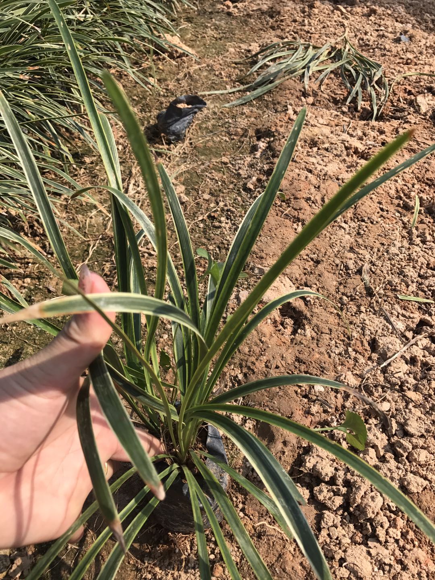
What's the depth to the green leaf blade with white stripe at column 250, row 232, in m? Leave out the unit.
0.413

